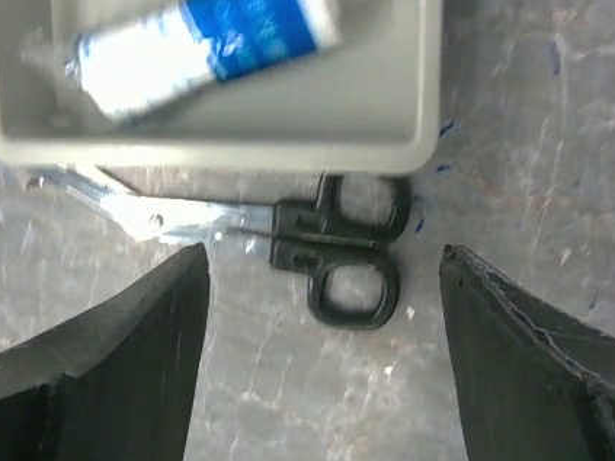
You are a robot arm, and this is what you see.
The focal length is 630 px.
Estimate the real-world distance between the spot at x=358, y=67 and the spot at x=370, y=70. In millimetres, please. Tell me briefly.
4 mm
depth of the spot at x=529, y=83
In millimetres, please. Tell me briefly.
It's about 205 mm away.
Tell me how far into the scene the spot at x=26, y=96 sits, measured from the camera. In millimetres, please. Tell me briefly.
The spot at x=26, y=96 sits about 211 mm away.
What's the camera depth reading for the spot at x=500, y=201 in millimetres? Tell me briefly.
That's 216 mm.
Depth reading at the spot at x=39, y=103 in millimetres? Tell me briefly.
The depth is 218 mm.
